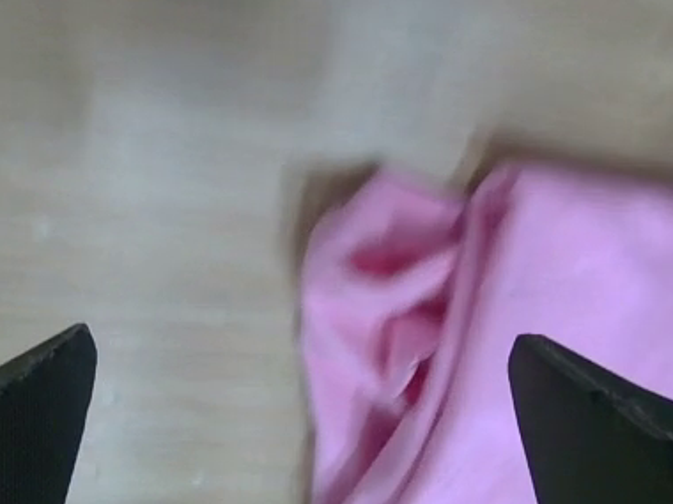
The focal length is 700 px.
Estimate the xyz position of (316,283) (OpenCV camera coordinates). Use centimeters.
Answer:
(-0.6, 1.0, 21.2)

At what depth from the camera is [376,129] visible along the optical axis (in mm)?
203

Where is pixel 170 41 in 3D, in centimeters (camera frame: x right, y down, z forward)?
(-4.2, -5.3, 17.3)

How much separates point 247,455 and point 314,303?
0.303 ft

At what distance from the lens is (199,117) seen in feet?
0.614

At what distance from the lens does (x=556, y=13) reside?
195mm

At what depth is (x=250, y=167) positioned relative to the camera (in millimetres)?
200

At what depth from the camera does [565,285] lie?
8.95 inches

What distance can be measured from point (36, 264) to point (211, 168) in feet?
0.194

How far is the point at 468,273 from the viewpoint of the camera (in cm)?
21.7

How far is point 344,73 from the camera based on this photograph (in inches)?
7.48

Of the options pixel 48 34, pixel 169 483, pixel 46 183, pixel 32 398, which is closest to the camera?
pixel 32 398

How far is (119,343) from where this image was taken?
226mm

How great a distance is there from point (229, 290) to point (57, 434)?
0.344ft

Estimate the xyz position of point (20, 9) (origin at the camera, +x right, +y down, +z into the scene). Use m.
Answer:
(-0.074, -0.057, 0.160)

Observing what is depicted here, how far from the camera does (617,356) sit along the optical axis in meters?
0.248

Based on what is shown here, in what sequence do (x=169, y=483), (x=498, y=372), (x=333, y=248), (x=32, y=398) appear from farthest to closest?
(x=169, y=483) → (x=498, y=372) → (x=333, y=248) → (x=32, y=398)

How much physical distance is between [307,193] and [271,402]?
0.091 m

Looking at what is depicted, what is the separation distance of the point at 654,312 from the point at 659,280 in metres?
0.013

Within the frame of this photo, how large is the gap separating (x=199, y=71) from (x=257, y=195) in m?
0.042

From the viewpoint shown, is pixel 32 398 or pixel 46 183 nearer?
pixel 32 398

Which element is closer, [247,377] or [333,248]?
[333,248]
